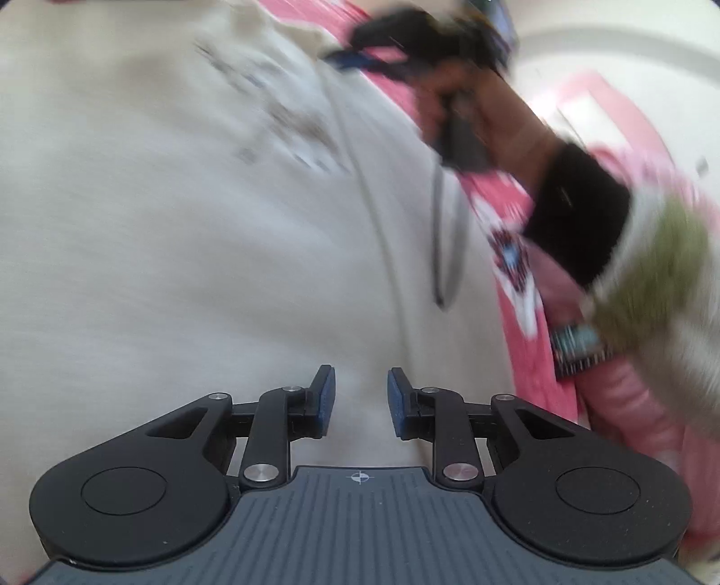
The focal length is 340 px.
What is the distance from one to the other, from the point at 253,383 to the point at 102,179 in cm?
14.4

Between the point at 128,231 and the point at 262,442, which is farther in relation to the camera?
the point at 128,231

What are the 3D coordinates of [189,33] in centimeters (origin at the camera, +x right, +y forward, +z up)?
(-15.5, 20.1, 23.6)

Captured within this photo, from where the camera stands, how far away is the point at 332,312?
202 mm

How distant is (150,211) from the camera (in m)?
0.156

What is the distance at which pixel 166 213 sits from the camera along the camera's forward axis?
0.525 ft

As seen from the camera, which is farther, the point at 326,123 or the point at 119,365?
the point at 326,123

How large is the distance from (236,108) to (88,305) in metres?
0.180

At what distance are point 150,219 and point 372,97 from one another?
0.319 metres

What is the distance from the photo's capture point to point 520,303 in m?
0.428

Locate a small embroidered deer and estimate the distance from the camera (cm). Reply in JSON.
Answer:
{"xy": [301, 128], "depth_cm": 25.9}

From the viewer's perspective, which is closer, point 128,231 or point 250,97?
point 128,231

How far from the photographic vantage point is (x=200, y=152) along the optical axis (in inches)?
7.22

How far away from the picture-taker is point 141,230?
0.151m

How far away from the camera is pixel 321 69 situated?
1.104 feet

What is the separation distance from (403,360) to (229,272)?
122mm

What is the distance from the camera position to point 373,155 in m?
0.300

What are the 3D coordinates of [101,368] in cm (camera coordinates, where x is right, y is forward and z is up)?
(-11.7, 11.5, -3.2)
